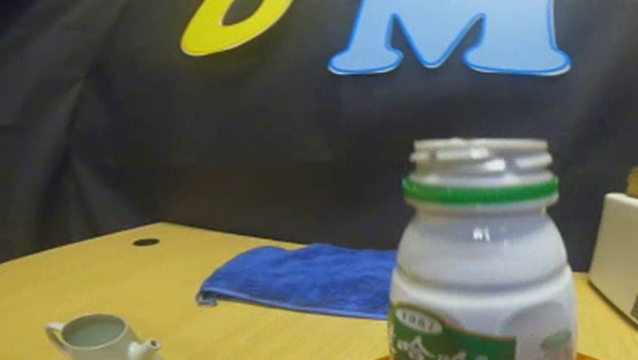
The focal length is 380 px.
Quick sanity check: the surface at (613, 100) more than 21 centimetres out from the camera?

yes

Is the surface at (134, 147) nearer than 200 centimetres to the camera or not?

yes

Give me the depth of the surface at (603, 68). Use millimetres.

424 millimetres

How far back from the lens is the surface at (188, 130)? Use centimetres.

78.1 centimetres

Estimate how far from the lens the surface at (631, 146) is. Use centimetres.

41.2 centimetres

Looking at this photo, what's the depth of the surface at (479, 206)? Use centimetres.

8.7 centimetres

